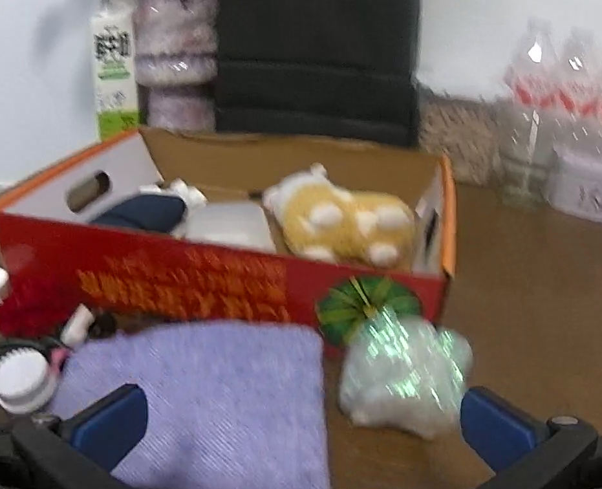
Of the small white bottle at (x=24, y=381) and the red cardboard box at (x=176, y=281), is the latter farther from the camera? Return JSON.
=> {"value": true}
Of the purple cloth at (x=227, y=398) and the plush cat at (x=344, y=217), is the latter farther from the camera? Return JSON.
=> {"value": true}
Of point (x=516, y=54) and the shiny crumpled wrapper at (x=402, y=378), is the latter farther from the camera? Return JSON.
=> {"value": false}
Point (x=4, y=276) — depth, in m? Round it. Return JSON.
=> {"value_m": 0.33}
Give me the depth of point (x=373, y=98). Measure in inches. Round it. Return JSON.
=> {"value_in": 22}
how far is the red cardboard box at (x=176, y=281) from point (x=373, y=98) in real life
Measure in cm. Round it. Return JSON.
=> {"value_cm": 37}
